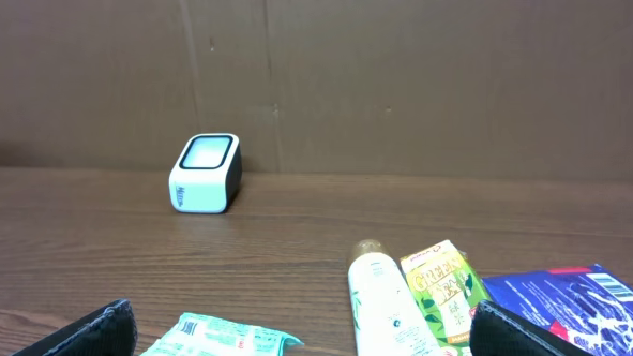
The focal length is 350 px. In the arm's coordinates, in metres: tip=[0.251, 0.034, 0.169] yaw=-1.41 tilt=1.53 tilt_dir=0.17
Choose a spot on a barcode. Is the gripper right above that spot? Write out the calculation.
Barcode: at (621, 293)
Going straight down, the gripper lands: below the image
Error right in the image ~ 0.233 m
Error up in the image ~ 0.130 m
Image right, in the arm's axes = (cos(yaw), sin(yaw)) = (cos(-1.41), sin(-1.41)) = (0.160, -0.987)
Image up, in the arm's axes = (-sin(yaw), cos(yaw)) = (0.987, 0.160)
Move = error right * image right + error up * image up = 0.233 * (0.160, -0.987) + 0.130 * (0.987, 0.160) = (0.166, -0.209) m
Target = tip + move = (0.251, 0.034) + (0.166, -0.209) = (0.417, -0.175) m
Length of the move = sqrt(0.166**2 + (-0.209)**2) = 0.267 m
Lined up (within 0.02 m)? 0.267 >= 0.02, so no
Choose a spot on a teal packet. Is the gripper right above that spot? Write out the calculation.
Teal packet: at (216, 352)
Going straight down, the gripper lands: below the image
Error right in the image ~ -0.075 m
Error up in the image ~ 0.117 m
Image right, in the arm's axes = (cos(yaw), sin(yaw)) = (cos(-1.41), sin(-1.41)) = (0.160, -0.987)
Image up, in the arm's axes = (-sin(yaw), cos(yaw)) = (0.987, 0.160)
Move = error right * image right + error up * image up = -0.075 * (0.160, -0.987) + 0.117 * (0.987, 0.160) = (0.103, 0.093) m
Target = tip + move = (0.251, 0.034) + (0.103, 0.093) = (0.354, 0.127) m
Length of the move = sqrt(0.103**2 + 0.093**2) = 0.139 m
Lined up (within 0.02 m)? 0.139 >= 0.02, so no
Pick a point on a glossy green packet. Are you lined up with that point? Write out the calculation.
Glossy green packet: at (443, 280)
Going straight down, the gripper lands: below the image
Error right in the image ~ 0.115 m
Error up in the image ~ 0.165 m
Image right, in the arm's axes = (cos(yaw), sin(yaw)) = (cos(-1.41), sin(-1.41)) = (0.160, -0.987)
Image up, in the arm's axes = (-sin(yaw), cos(yaw)) = (0.987, 0.160)
Move = error right * image right + error up * image up = 0.115 * (0.160, -0.987) + 0.165 * (0.987, 0.160) = (0.181, -0.087) m
Target = tip + move = (0.251, 0.034) + (0.181, -0.087) = (0.432, -0.053) m
Length of the move = sqrt(0.181**2 + (-0.087)**2) = 0.201 m
Lined up (within 0.02 m)? 0.201 >= 0.02, so no
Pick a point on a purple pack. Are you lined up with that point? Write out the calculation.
Purple pack: at (576, 300)
Going straight down, the gripper lands: below the image
Error right in the image ~ 0.196 m
Error up in the image ~ 0.124 m
Image right, in the arm's axes = (cos(yaw), sin(yaw)) = (cos(-1.41), sin(-1.41)) = (0.160, -0.987)
Image up, in the arm's axes = (-sin(yaw), cos(yaw)) = (0.987, 0.160)
Move = error right * image right + error up * image up = 0.196 * (0.160, -0.987) + 0.124 * (0.987, 0.160) = (0.154, -0.174) m
Target = tip + move = (0.251, 0.034) + (0.154, -0.174) = (0.405, -0.140) m
Length of the move = sqrt(0.154**2 + (-0.174)**2) = 0.232 m
Lined up (within 0.02 m)? 0.232 >= 0.02, so no
